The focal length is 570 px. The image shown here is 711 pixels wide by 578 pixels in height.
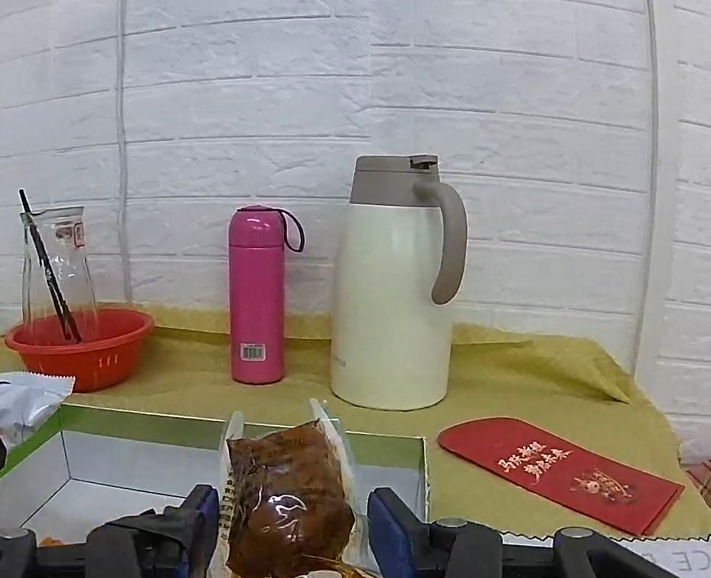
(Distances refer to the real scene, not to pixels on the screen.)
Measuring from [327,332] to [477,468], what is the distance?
11.42 inches

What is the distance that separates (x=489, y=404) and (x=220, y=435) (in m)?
0.327

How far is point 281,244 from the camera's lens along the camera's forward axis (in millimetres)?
632

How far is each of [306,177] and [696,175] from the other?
486 millimetres

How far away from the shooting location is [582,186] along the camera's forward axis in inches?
25.13

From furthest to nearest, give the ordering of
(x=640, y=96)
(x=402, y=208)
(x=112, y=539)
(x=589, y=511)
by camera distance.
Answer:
(x=640, y=96) → (x=402, y=208) → (x=589, y=511) → (x=112, y=539)

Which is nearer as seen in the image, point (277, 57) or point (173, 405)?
point (173, 405)

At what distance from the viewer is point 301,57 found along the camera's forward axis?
64.6 cm

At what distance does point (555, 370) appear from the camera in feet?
2.113

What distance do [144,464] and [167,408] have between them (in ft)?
0.584

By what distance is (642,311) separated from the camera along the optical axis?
64.8cm

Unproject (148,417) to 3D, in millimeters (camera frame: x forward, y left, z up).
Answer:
(377, 145, -89)

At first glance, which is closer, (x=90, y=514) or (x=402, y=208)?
(x=90, y=514)

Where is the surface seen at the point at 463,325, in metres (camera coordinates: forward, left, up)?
(0.680, -0.130, -0.042)

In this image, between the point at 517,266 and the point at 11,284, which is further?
the point at 11,284

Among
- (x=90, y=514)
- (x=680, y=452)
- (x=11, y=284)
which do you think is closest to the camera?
(x=90, y=514)

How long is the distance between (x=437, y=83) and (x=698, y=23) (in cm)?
36.2

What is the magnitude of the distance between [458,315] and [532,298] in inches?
3.69

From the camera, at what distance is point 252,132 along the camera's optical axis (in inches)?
26.38

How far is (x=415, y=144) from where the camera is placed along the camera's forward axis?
2.143 ft

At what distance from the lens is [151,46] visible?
0.659m

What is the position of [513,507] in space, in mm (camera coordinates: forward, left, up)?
(399, -123, -161)

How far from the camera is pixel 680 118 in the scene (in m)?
0.598
